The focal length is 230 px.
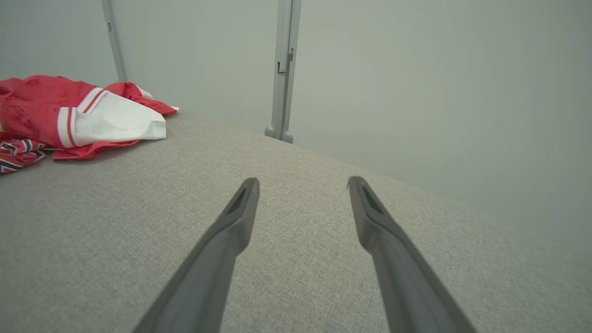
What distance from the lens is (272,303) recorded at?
15.2cm

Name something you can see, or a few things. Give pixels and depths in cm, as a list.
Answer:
- garment [83, 120]: 27.9 cm
- metal post [282, 69]: 65.6 cm

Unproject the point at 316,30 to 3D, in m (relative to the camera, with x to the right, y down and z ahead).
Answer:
(0.051, -0.340, 0.574)

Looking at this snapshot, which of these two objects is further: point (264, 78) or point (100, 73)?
point (100, 73)

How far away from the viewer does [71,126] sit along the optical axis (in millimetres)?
266

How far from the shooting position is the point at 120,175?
254 mm

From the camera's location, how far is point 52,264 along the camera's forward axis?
161 mm

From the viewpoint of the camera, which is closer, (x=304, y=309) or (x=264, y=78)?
(x=304, y=309)

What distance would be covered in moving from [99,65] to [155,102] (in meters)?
1.003

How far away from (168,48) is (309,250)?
3.216 ft

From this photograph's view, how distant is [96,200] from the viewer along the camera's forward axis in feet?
0.713

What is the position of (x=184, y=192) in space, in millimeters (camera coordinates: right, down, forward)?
(-116, 28, 237)

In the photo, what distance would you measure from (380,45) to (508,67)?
24.7 cm

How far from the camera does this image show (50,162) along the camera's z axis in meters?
0.269

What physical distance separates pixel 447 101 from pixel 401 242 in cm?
53.7

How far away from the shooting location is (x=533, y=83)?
15.92 inches

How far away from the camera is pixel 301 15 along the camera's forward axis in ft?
1.889

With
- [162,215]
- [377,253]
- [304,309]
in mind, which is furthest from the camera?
[162,215]
